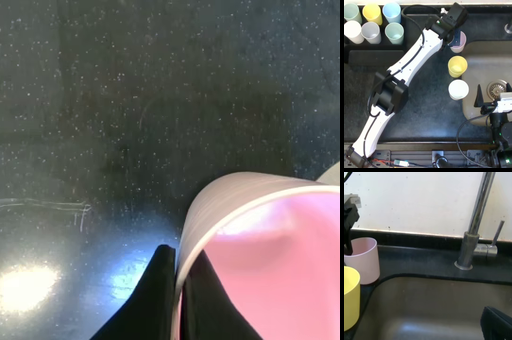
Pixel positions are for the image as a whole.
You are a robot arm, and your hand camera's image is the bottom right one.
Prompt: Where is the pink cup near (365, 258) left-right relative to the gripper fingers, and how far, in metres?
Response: 0.083 m left

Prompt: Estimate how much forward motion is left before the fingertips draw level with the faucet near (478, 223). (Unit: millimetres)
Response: about 288 mm

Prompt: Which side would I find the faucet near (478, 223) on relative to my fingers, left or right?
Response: right

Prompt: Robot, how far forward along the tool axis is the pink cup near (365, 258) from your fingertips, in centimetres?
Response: about 18.7 cm

